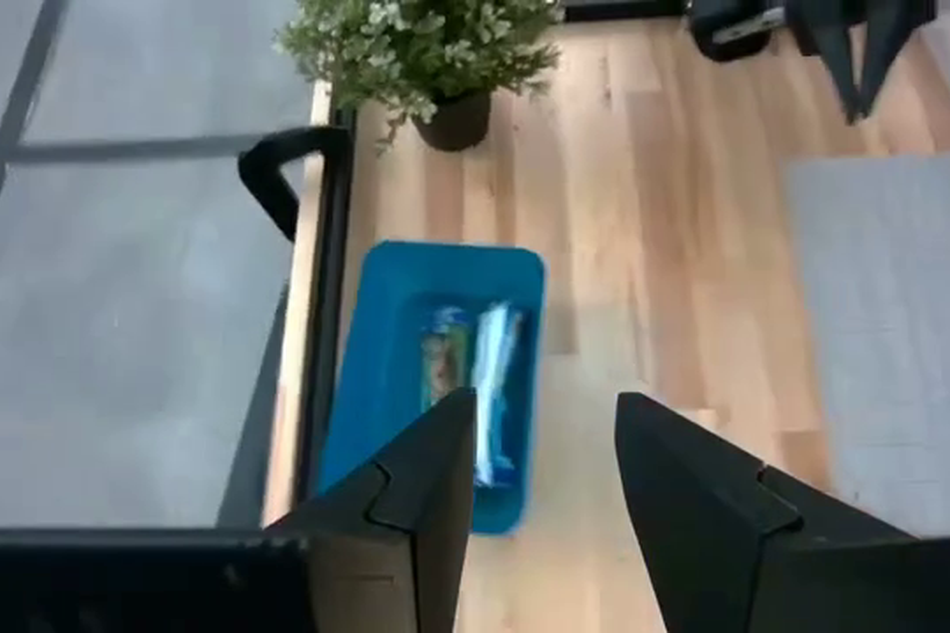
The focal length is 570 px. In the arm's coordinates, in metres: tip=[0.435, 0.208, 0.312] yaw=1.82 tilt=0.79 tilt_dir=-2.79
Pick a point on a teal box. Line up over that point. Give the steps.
Teal box: at (352, 405)
Going straight down, the gripper lands at: (572, 538)
Gap right in the picture ≈ -0.143 m
Gap up in the picture ≈ 0.083 m
Picture right, in the arm's axes = (cos(yaw), sin(yaw)) = (cos(1.82), sin(1.82)) = (-0.247, 0.969)
Picture up, in the arm's axes = (-sin(yaw), cos(yaw)) = (-0.969, -0.247)
Move = gap right · picture right + gap up · picture up = -0.143 · (-0.247, 0.969) + 0.083 · (-0.969, -0.247) = (-0.045, -0.159) m
New position = tip + move = (0.435, 0.208) + (-0.045, -0.159) = (0.390, 0.049) m
Length of the move = √((-0.045)² + (-0.159)²) = 0.165 m
Lined up to begin with (within 0.02 m)? 0.165 ≥ 0.02, so no
